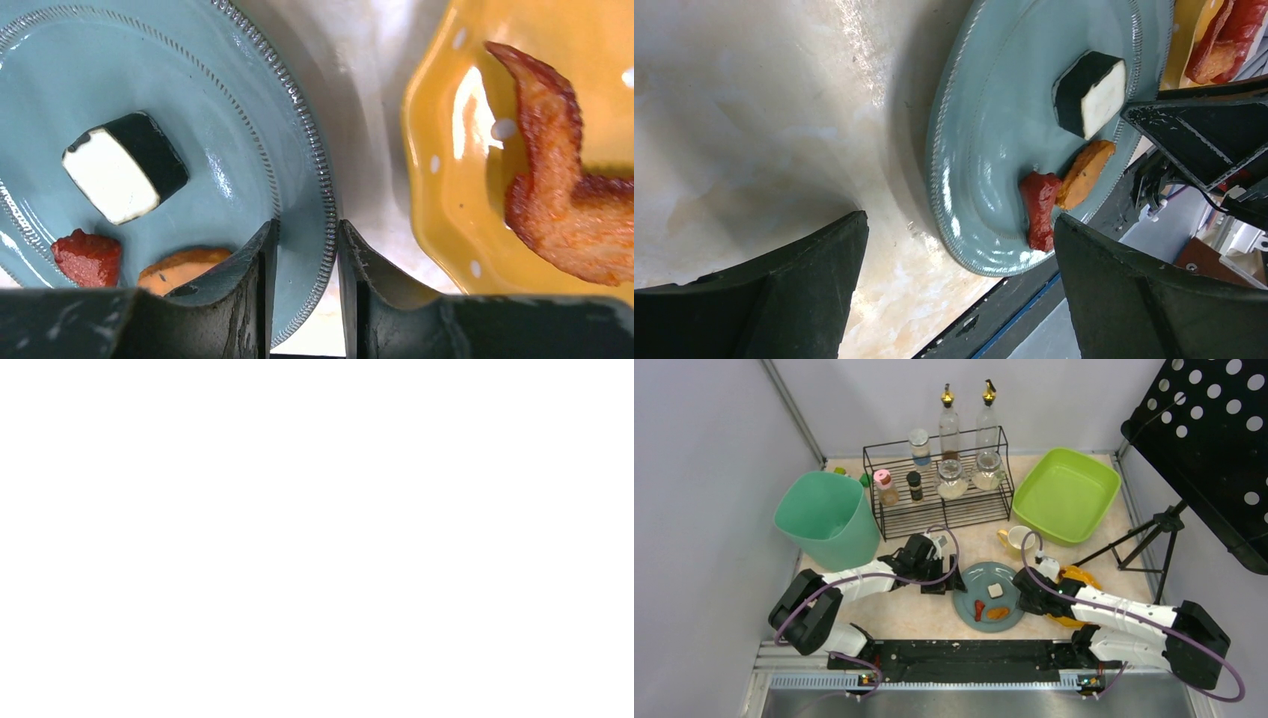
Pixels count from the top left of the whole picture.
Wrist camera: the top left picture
To grasp the black-and-white block seen at [124, 173], the jaws have to slide left.
The side offset from the fingertips to the fried chicken wing seen at [553, 194] works out to 0.080 metres right.
Distance from the fingertips to the yellow plate seen at [448, 150]: 0.069 metres.
